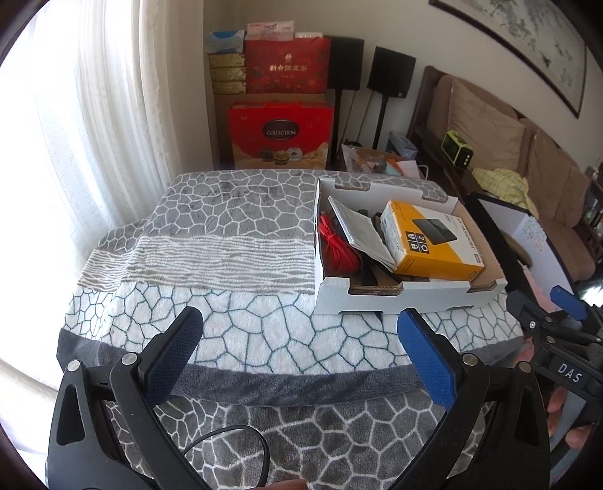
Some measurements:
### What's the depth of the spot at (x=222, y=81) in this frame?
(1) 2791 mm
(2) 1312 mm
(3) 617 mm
3

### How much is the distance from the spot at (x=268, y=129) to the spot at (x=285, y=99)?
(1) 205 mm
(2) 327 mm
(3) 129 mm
3

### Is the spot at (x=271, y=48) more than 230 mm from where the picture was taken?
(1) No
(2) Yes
2

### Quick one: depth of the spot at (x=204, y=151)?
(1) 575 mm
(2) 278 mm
1

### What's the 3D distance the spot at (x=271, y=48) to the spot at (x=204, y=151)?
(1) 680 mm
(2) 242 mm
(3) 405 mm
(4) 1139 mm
3

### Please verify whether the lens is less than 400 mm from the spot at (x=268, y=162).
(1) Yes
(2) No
2

